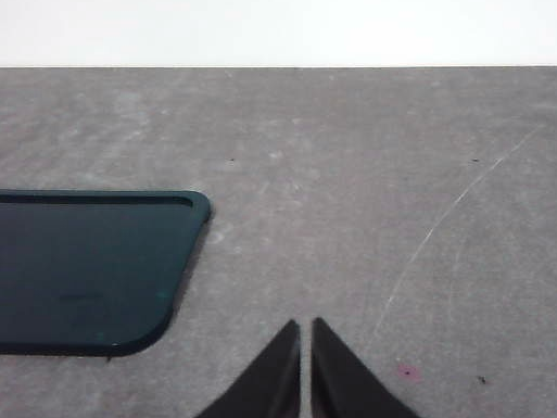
Query: Camera-to-point [85, 204] range?
Result: 15.6 in.
Query: Camera-to-dark tray at [61, 268] range?
Result: 13.0 in.
Query: Camera-to-point [164, 25] range?
Result: 26.6 in.
Query: Camera-to-point [244, 182] range?
Result: 16.6 in.
Query: Camera-to-point [551, 381] range?
Result: 9.4 in.
Query: Camera-to-point [276, 71] range?
Result: 27.0 in.
Query: For this image, determine the depth of point [554, 379].
Result: 9.4 in.
Query: Please give distance of the dark tray at [61, 268] from point [551, 381].
Result: 11.7 in.
